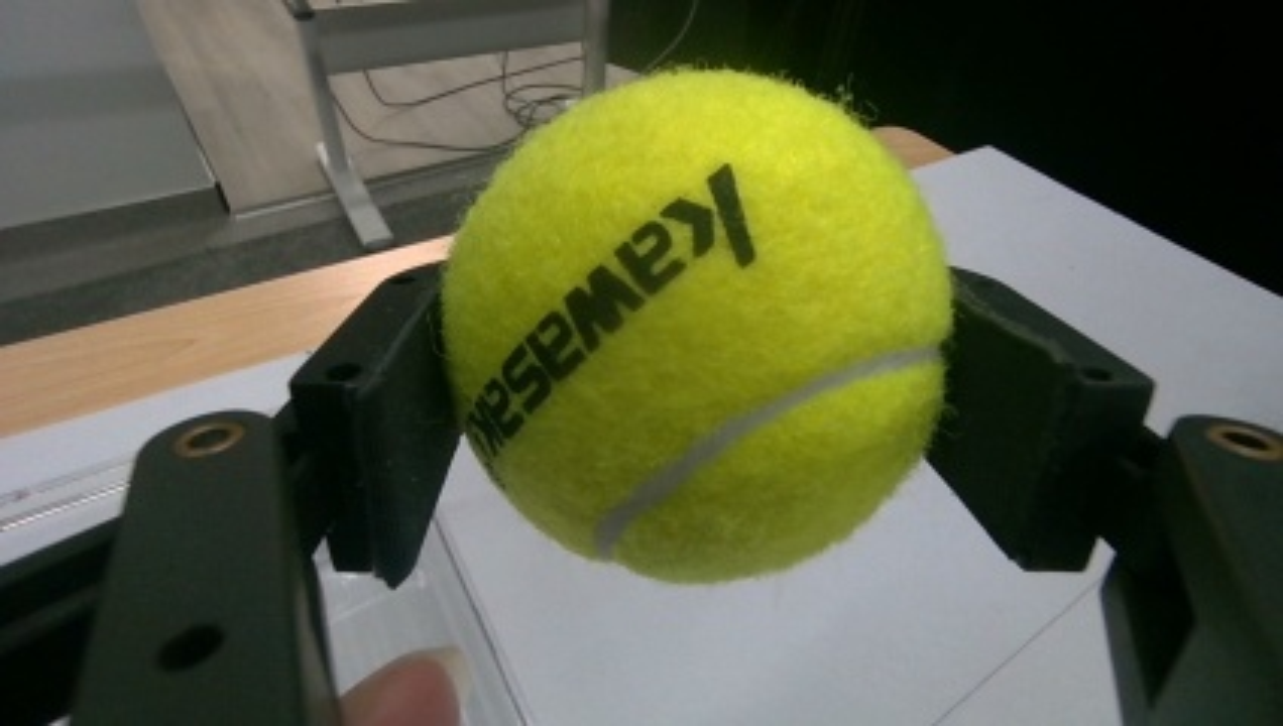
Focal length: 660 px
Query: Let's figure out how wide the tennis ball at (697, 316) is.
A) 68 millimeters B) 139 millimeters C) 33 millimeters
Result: A
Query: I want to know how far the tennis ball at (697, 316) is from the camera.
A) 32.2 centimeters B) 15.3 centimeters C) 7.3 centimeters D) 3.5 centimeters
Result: C
